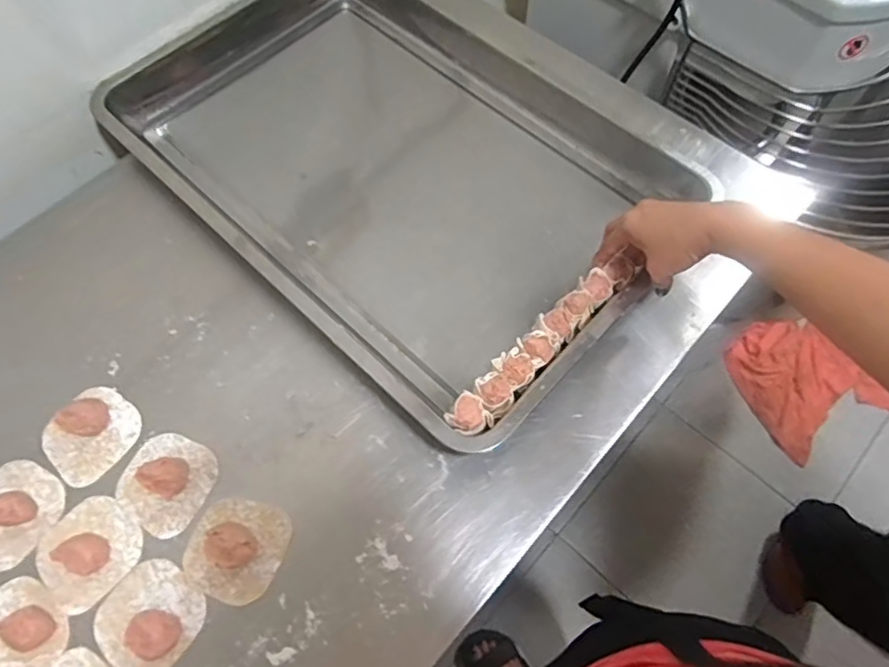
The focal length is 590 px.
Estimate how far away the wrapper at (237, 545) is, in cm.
48.0
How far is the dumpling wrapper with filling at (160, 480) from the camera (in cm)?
50.2
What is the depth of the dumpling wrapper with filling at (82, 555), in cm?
48.0
